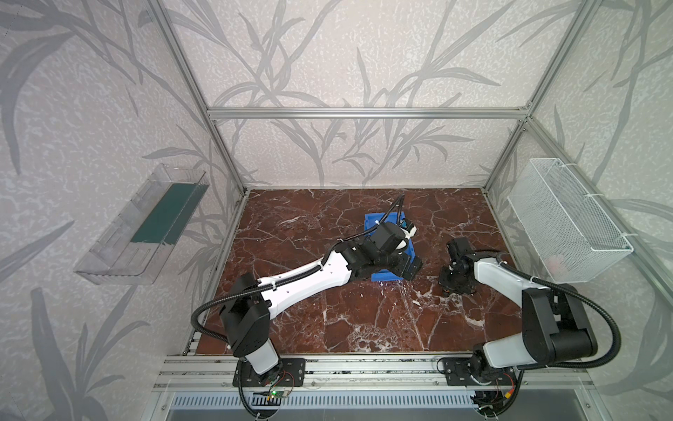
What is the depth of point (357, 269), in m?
0.550
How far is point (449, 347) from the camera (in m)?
0.804
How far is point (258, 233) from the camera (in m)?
1.080
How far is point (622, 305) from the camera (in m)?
0.660
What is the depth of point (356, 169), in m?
1.206
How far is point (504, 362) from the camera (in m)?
0.591
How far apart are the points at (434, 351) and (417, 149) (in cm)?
77.4
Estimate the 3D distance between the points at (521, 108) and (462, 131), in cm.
21.0
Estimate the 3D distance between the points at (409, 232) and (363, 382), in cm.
45.4
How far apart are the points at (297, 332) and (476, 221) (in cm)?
83.9
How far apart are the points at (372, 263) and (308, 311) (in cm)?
41.4
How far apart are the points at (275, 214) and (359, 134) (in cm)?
50.1
